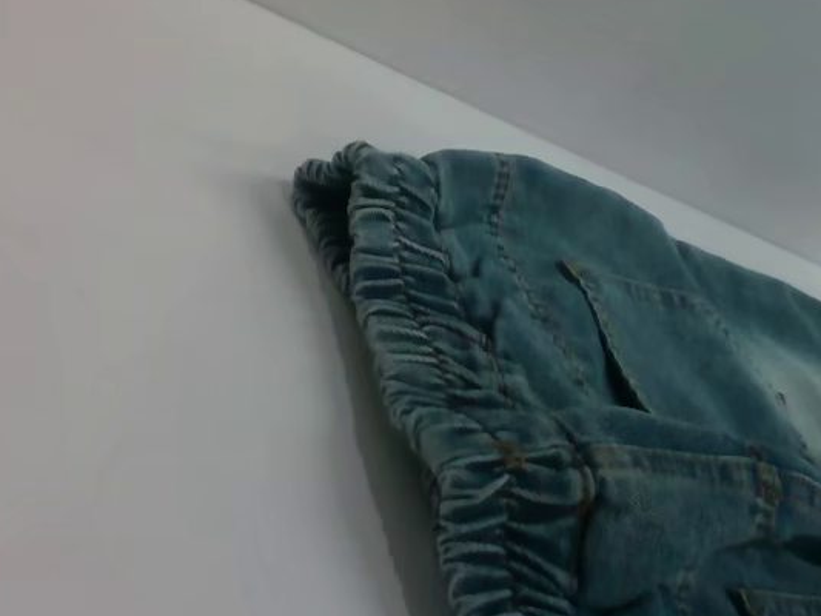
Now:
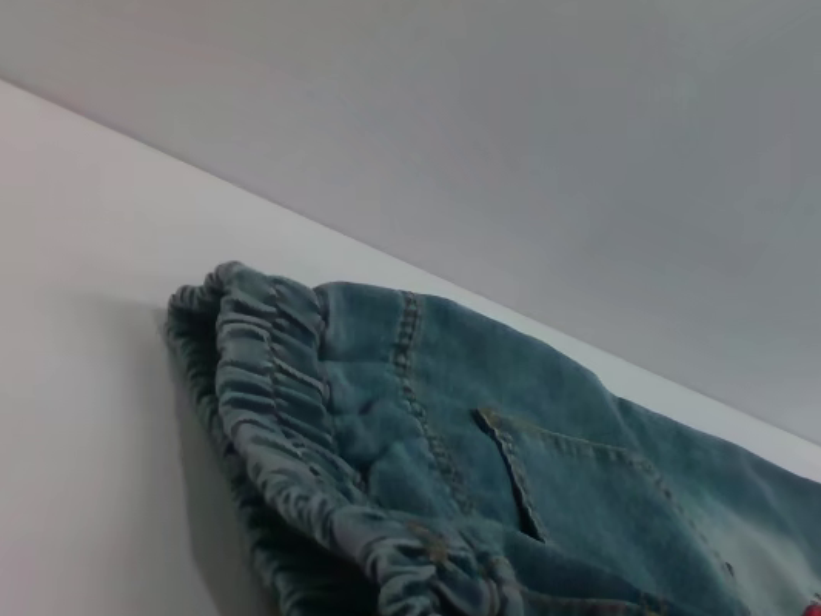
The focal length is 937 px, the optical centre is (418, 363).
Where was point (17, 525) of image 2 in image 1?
[224, 381]
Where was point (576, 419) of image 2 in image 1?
[644, 266]
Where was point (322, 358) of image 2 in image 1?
[438, 228]
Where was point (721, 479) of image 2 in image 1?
[769, 315]
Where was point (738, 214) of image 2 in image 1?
[798, 56]
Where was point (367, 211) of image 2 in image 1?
[440, 67]
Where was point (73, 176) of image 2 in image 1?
[186, 51]
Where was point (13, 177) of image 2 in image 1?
[140, 58]
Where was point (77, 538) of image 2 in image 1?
[268, 390]
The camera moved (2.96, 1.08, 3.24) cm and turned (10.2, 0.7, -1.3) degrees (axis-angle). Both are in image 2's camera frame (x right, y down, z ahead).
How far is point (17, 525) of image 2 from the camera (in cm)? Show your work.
In image 1: (224, 381)
Lens distortion: small
With the camera's turn undone = (224, 381) rotated by (-10.2, -0.7, 1.3) degrees = (206, 546)
Shift in x = 206 - 17 = 189 px
Pixels from centre = 206 - 418 = -212 px
Depth = (focal length * move right - pixels from centre * move ahead) / shift = (937 * 2.96 - (-212) * 3.24) / 189 = (2773.52 - (-686.88)) / 189 = 3460.4 / 189 = 18.3 cm
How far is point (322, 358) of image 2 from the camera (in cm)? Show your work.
In image 1: (438, 228)
Lens distortion: small
With the camera's turn undone = (438, 228) rotated by (-10.2, -0.7, 1.3) degrees = (428, 396)
Shift in x = 428 - 322 = 106 px
Pixels from centre = 428 - 418 = 10 px
Depth = (focal length * move right - pixels from centre * move ahead) / shift = (937 * 2.96 - 10 * 3.24) / 106 = (2773.52 - 32.4) / 106 = 2741.12 / 106 = 25.9 cm
